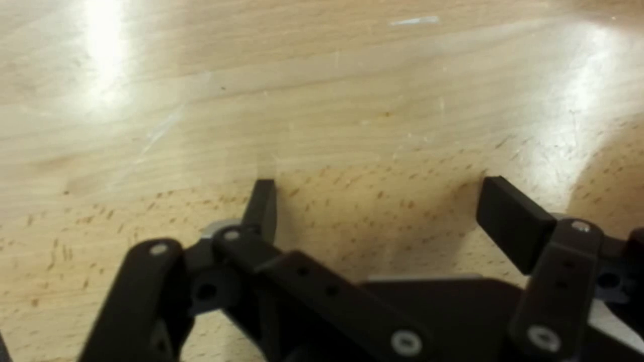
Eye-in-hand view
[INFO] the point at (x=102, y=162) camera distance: 15.2 centimetres
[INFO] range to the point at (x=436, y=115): 14.8 centimetres
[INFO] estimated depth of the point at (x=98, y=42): 14.3 centimetres
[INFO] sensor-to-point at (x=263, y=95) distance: 14.7 centimetres
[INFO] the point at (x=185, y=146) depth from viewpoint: 15.1 centimetres
